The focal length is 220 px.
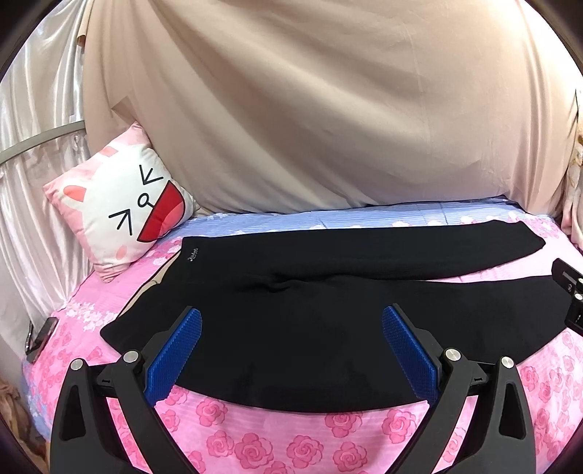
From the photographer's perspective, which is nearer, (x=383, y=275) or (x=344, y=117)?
(x=383, y=275)

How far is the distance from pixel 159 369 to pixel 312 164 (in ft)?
1.560

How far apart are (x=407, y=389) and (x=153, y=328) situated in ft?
1.119

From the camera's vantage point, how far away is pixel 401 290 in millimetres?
288

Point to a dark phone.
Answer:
(40,337)

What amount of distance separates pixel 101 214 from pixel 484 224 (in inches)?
35.72

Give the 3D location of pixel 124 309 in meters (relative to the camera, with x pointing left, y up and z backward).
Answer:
(0.326, -0.123, -0.338)

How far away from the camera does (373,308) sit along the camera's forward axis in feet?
0.893

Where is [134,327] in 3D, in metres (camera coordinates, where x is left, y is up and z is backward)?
(0.251, -0.131, -0.279)

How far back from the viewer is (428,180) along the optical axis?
431 mm

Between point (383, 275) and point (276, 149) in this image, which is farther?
point (276, 149)

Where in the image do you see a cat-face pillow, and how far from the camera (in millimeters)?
(124,215), 446 millimeters

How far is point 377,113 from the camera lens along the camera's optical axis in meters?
0.351

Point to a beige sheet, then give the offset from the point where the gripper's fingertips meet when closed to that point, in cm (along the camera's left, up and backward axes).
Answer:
(310,109), offset (-3.3, 28.9, -24.0)

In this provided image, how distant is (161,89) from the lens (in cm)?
39.5

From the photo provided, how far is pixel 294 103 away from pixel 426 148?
0.278 m

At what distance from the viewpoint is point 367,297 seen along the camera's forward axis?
0.289 metres

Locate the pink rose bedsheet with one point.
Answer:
(255, 445)

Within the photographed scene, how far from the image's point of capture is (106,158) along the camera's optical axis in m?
0.413

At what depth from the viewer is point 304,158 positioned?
0.466 meters

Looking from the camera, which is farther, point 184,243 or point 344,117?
point 184,243
